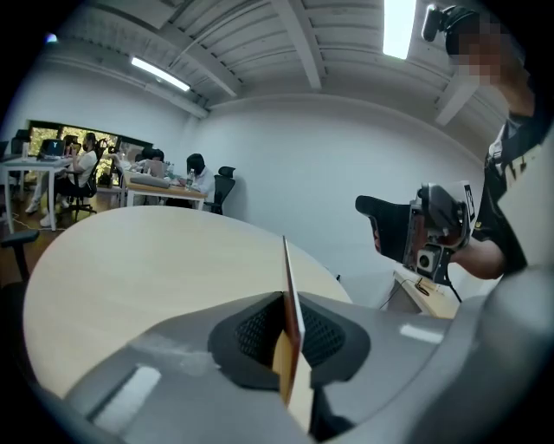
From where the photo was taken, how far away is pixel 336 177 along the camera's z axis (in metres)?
1.393

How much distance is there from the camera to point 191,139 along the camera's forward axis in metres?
2.603

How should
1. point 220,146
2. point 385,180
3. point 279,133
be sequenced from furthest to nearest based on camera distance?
point 220,146 > point 279,133 > point 385,180

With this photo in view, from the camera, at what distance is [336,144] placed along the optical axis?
4.454 ft

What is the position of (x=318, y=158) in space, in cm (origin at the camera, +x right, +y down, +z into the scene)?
(45.9, -82.8, 145.7)

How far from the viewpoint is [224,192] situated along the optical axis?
1.803 m

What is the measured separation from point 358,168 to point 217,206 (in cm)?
180.0

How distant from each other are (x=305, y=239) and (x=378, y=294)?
112.1 centimetres

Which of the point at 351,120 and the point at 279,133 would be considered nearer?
the point at 351,120

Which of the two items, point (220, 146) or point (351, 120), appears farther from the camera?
point (220, 146)

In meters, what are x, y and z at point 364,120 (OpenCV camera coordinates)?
(1.024, -1.302, 1.178)

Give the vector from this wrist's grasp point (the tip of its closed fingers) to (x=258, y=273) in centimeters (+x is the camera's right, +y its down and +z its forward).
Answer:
(-8.0, 9.6, 28.5)

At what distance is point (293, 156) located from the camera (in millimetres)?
1583

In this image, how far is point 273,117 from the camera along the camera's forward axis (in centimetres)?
166.5

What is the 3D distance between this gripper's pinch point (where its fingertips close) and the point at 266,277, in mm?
306

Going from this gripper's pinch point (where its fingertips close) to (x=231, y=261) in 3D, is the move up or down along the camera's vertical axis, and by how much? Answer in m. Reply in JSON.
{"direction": "down", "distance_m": 0.060}

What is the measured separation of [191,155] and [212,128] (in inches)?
64.42

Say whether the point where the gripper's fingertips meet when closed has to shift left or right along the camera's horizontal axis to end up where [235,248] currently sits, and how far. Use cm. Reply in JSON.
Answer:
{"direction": "left", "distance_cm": 18.4}

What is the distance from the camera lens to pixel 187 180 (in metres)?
1.112

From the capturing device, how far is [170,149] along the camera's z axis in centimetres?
254.3

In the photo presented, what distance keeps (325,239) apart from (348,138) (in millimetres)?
1260

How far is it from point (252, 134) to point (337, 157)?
4.541 feet

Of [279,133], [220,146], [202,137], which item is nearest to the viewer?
[279,133]

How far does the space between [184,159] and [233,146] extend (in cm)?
182.4

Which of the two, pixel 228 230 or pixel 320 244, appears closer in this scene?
pixel 228 230

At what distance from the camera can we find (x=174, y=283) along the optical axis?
0.224 m

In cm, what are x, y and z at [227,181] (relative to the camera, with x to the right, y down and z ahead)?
(-81.2, -66.9, 182.7)
